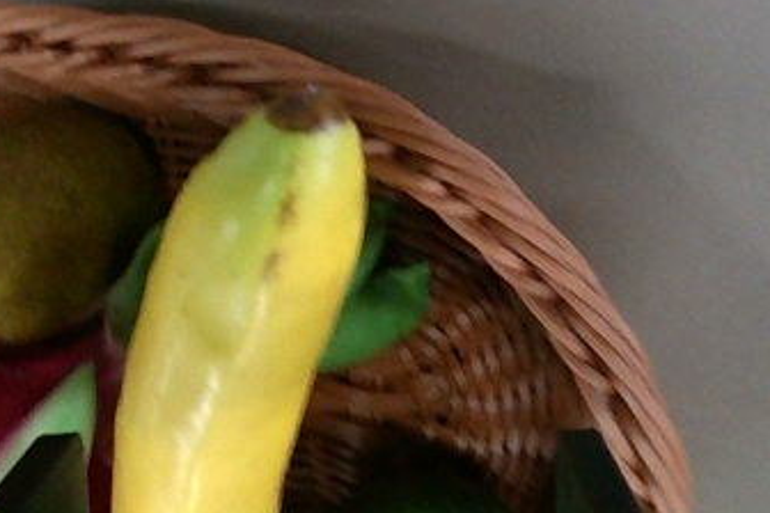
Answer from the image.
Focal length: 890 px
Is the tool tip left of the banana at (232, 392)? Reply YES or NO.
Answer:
NO
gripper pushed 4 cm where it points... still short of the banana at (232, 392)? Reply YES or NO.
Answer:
NO
